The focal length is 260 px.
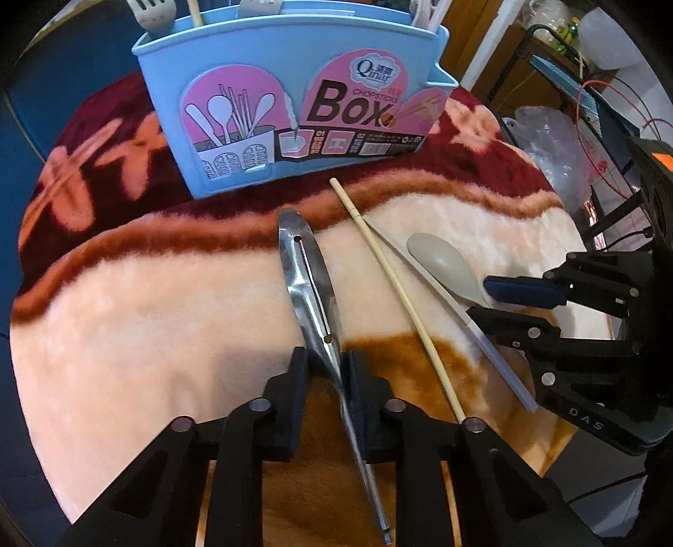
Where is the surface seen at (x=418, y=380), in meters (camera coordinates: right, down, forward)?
(0.046, 0.048, 0.124)

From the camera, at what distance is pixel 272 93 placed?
92 mm

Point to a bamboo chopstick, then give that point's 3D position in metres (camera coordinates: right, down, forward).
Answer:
(401, 289), at (0.038, 0.001, 0.135)

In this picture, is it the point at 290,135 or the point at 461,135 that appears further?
the point at 461,135

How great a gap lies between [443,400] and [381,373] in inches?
1.57

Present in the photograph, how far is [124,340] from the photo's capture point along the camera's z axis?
0.106 meters

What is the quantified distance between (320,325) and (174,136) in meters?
0.119

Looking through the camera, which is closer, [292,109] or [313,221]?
[292,109]

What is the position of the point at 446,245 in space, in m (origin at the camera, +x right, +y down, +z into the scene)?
(0.073, -0.027, 0.151)

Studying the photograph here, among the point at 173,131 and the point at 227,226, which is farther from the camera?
the point at 227,226

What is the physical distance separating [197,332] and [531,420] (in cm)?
21.5

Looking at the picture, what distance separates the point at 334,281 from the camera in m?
0.134

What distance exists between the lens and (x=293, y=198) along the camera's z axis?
0.147 m

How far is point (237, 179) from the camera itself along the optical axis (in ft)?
0.459

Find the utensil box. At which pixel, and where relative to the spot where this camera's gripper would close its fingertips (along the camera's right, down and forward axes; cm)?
(294, 97), offset (-1.7, -12.6, -3.2)

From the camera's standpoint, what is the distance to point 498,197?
0.180m

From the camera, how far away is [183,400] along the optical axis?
10.5 centimetres

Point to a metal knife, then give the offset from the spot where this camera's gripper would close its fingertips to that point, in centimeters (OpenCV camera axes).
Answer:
(309, 282), offset (-1.0, -3.7, -0.9)

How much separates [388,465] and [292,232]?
130 millimetres

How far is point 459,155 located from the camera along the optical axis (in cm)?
18.6

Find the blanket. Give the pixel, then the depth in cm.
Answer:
[147, 303], 11.4 cm
